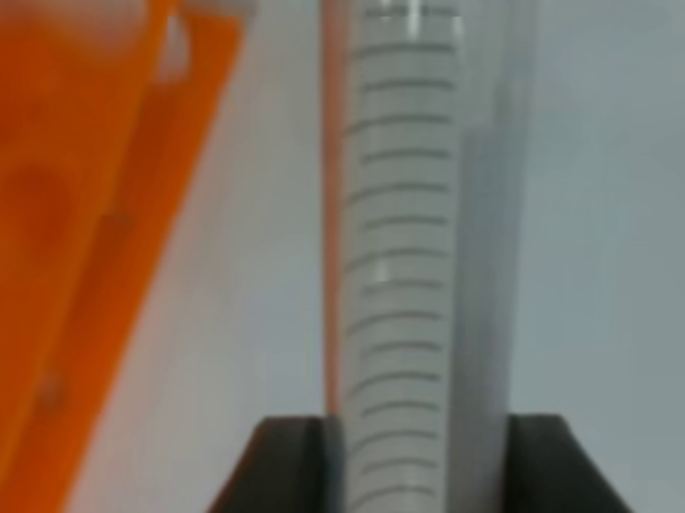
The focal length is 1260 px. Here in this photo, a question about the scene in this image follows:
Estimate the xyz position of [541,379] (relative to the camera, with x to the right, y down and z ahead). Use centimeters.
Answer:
(4.2, 2.6, 26.7)

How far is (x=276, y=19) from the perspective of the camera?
274mm

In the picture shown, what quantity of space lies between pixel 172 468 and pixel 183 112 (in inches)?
2.99

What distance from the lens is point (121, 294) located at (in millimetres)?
264

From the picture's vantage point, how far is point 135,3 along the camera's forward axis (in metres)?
0.229

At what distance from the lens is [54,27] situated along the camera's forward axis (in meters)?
0.234

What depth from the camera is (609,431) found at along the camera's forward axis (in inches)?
10.46

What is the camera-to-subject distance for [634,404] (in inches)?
10.45

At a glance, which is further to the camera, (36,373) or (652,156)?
(652,156)

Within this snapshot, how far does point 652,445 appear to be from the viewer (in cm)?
26.5

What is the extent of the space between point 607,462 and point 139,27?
13.0 centimetres

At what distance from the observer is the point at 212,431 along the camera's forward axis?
0.273 metres

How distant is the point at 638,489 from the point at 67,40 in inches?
5.76

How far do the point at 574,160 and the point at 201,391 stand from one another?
94 millimetres

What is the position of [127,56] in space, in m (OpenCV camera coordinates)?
(-0.039, -0.037, 0.231)

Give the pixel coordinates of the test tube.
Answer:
[421,162]

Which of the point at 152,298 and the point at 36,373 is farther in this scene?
the point at 152,298

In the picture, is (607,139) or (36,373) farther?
(607,139)
